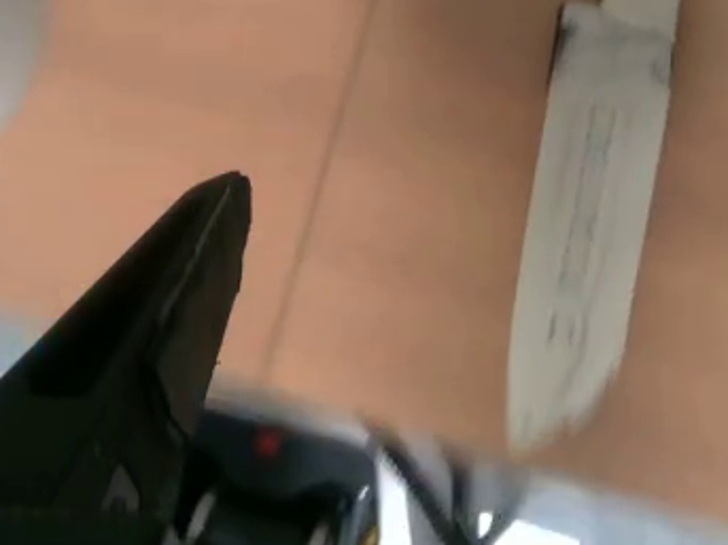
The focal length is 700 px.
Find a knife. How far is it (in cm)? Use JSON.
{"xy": [605, 189], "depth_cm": 22.6}
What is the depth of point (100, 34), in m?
0.30
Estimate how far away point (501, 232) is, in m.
0.27
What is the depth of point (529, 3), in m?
0.27
